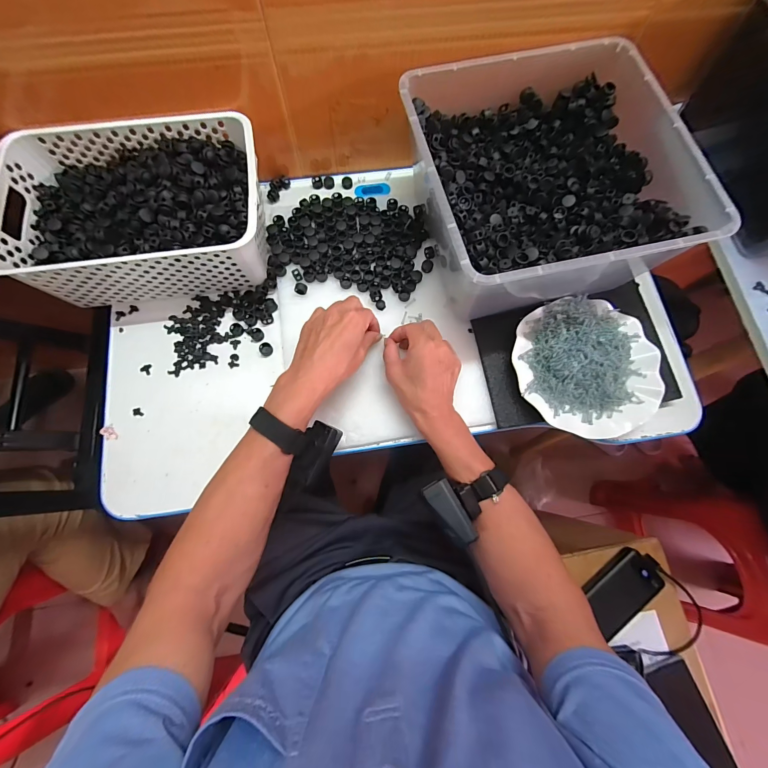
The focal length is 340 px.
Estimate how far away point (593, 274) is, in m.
0.374
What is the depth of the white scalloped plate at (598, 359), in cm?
44.1
